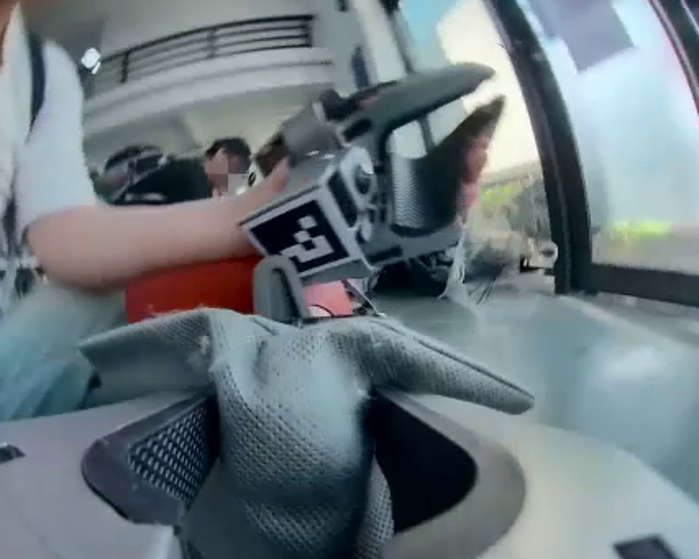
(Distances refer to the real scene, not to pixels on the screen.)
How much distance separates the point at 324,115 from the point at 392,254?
0.319 ft

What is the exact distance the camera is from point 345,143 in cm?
13.7

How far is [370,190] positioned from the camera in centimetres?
13.7

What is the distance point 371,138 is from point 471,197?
0.225 ft

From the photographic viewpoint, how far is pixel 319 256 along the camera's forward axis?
0.473 feet

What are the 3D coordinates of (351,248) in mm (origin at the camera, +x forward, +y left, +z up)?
(140, -2, 17)

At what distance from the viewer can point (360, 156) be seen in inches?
5.07

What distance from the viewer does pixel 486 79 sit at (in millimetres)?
112

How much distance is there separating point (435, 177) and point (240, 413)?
0.528 feet

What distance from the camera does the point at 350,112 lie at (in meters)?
0.14

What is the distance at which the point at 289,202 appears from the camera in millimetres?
120

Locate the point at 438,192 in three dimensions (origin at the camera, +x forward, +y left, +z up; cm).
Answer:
(14.0, -5.3, 4.9)

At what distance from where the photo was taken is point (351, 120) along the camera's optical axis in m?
0.14

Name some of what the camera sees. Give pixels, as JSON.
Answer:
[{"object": "grey mesh dust bag", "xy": [283, 394]}, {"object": "red strip", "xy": [197, 284]}]

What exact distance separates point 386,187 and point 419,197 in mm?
20
